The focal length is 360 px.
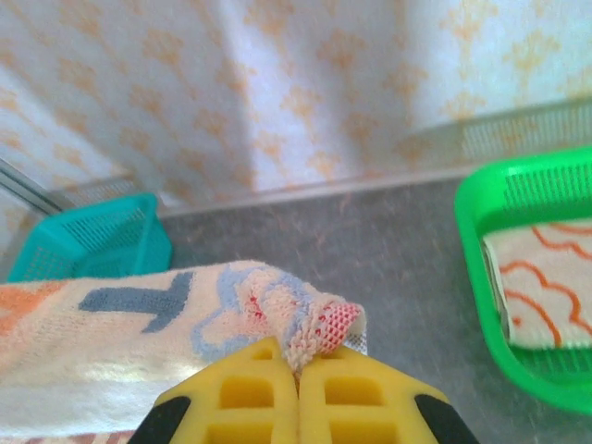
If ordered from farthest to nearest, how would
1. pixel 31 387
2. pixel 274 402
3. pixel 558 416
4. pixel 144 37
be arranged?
pixel 144 37 > pixel 558 416 > pixel 31 387 > pixel 274 402

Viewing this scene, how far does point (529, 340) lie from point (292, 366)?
39.1 cm

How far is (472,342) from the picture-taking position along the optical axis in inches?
16.52

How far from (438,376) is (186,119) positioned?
1.592ft

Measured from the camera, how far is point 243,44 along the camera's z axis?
439 mm

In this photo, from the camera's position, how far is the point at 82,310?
0.384 feet

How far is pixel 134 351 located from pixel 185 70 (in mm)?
450

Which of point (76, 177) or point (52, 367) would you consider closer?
point (52, 367)

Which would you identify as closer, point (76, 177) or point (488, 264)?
point (488, 264)

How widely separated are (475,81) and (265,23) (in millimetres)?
273

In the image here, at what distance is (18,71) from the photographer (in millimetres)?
492

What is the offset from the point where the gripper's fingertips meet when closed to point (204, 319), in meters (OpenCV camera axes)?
(-0.029, -0.005, 0.014)

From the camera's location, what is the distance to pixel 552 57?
1.403ft

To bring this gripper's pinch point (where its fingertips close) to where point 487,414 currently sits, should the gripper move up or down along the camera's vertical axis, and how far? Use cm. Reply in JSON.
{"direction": "down", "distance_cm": 17.2}

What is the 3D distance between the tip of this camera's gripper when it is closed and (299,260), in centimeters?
46.1

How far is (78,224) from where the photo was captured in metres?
0.633

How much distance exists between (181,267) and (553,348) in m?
0.528

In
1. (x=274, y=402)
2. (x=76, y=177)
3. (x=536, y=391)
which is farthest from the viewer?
(x=76, y=177)

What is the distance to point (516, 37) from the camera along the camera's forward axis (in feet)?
1.347

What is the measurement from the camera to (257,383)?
71 millimetres

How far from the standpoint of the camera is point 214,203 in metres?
0.682

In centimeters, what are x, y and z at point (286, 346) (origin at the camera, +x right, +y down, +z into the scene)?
(-0.3, 2.9, 8.2)

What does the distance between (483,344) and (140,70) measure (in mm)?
550

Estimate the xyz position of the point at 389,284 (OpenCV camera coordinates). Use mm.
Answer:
(122, 89, 489)

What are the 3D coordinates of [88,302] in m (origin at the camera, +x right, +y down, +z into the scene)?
(-0.070, 0.028, 0.119)

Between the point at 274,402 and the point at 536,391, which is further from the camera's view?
the point at 536,391

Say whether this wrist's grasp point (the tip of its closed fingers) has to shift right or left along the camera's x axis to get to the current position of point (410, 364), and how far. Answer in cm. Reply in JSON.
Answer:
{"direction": "right", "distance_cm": 13.1}
